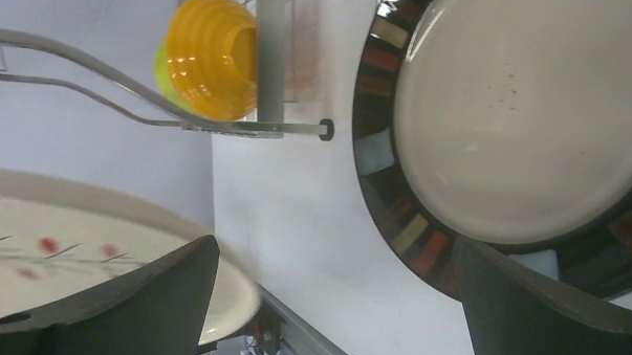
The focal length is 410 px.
The way the yellow bowl @ column 211, row 40 must go, vertically in the frame, to land at the plate @ column 510, row 128 is down.
Since the plate @ column 510, row 128 won't move, the yellow bowl @ column 211, row 40 must go to the right in the image to meet it.
In distance from the camera, the yellow bowl @ column 211, row 40 compared with the plate @ column 510, row 128 is farther.
